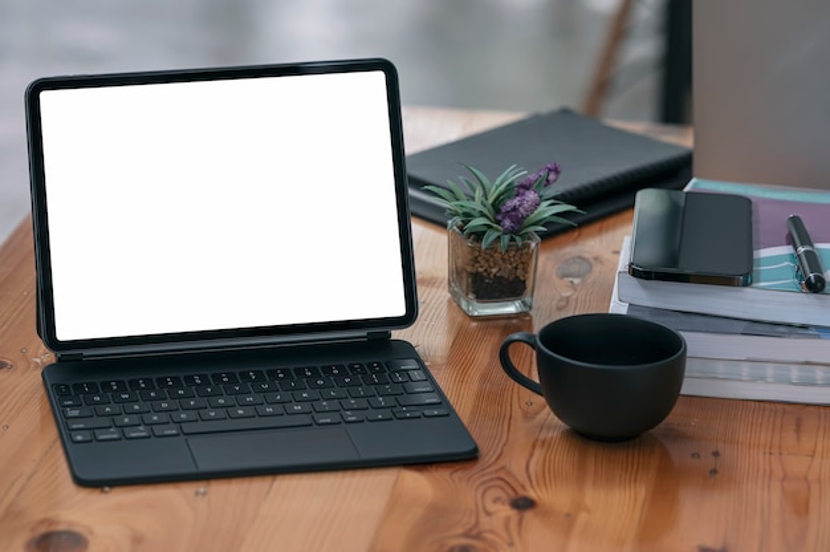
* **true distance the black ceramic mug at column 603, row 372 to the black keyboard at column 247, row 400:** 0.26m
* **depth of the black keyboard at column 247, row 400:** 1.23m
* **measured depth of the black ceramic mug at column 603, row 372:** 1.15m
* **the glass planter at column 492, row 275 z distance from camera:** 1.37m
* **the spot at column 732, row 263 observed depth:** 1.27m
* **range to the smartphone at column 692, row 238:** 1.32m
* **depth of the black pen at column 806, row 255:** 1.28m
